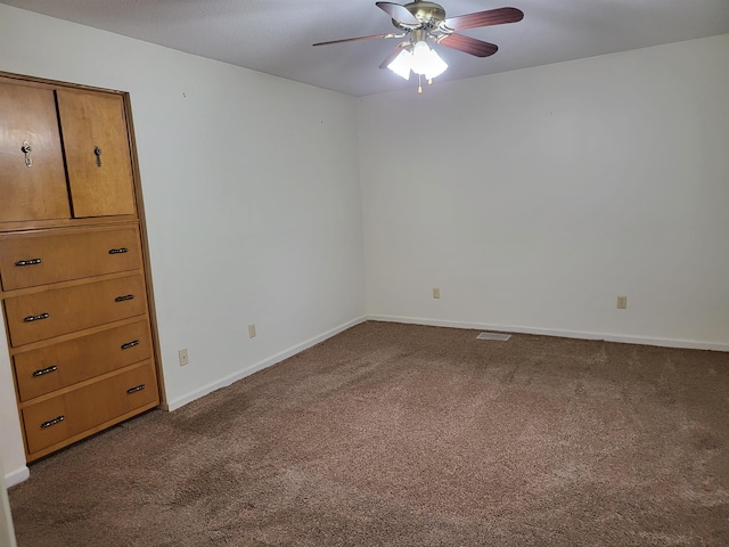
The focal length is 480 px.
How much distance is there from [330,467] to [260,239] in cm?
204

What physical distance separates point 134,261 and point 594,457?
289 centimetres

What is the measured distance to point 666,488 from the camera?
7.11 ft

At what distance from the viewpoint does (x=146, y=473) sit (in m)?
2.50

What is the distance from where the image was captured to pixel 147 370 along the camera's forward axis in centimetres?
316

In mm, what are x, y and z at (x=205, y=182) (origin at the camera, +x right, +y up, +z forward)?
(-1137, 648, 3430)

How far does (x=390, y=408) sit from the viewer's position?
3.12 m

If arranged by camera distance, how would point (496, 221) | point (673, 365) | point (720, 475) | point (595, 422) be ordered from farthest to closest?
1. point (496, 221)
2. point (673, 365)
3. point (595, 422)
4. point (720, 475)

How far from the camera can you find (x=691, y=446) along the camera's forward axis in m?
2.50

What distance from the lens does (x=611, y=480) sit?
2.25 m

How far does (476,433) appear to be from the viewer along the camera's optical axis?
9.00 feet

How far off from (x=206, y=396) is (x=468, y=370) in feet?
6.43

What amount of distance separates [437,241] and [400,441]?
257 centimetres

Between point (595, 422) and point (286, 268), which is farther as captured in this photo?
point (286, 268)

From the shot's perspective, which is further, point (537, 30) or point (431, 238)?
point (431, 238)

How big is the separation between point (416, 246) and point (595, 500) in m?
3.19

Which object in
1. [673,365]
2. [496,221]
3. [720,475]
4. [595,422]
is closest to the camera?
[720,475]

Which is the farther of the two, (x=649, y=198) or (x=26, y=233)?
(x=649, y=198)

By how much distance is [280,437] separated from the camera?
2.82 m

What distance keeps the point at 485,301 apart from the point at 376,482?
9.07ft

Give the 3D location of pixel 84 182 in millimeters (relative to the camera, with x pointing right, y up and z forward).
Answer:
(-1620, 525, 2777)

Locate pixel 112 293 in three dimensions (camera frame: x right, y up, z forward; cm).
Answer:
(-155, -12, 295)

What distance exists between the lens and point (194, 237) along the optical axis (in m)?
3.37
